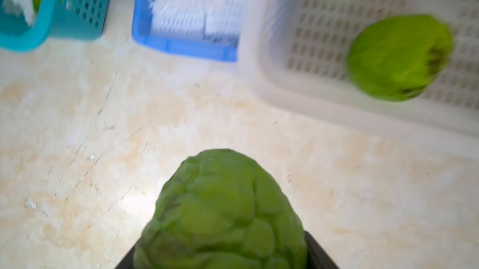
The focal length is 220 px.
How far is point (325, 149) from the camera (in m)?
0.250
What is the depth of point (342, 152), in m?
0.248
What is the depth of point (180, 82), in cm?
27.1
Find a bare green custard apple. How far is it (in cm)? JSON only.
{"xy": [220, 237], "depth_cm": 6.4}
